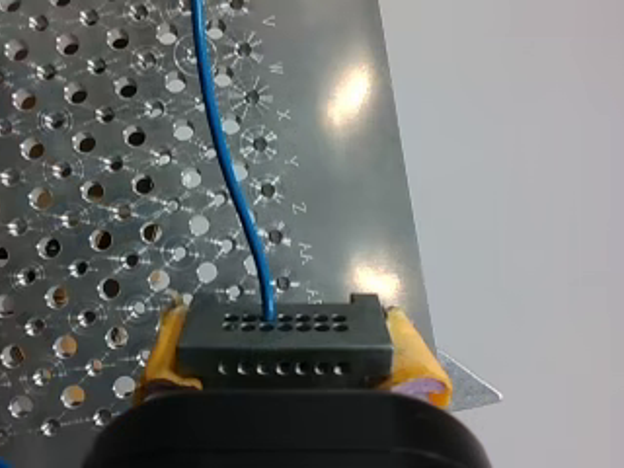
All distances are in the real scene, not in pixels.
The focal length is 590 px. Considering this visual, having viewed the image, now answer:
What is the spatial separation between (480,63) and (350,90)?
6.4 cm

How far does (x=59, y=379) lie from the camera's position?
22.6 centimetres

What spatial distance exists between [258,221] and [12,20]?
0.415 ft

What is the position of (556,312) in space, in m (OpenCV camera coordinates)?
(0.112, 0.036, 0.277)

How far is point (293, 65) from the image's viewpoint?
252 millimetres

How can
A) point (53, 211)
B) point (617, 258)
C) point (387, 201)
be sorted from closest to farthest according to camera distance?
1. point (53, 211)
2. point (387, 201)
3. point (617, 258)

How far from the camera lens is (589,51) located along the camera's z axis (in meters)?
0.28

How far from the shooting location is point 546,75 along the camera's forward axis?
11.04 inches

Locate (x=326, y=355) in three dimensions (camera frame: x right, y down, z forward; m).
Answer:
(0.003, 0.021, 0.101)

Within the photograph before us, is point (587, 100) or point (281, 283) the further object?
point (587, 100)

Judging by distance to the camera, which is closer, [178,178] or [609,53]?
[178,178]

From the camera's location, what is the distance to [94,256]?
0.23m

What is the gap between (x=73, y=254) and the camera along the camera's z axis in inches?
9.06

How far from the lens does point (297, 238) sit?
0.813 ft

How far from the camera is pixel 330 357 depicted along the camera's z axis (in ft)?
0.33

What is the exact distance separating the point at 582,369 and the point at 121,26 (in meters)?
0.25

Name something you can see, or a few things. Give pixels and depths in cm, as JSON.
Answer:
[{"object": "connector", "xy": [283, 336], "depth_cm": 10.3}]

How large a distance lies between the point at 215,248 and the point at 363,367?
148mm
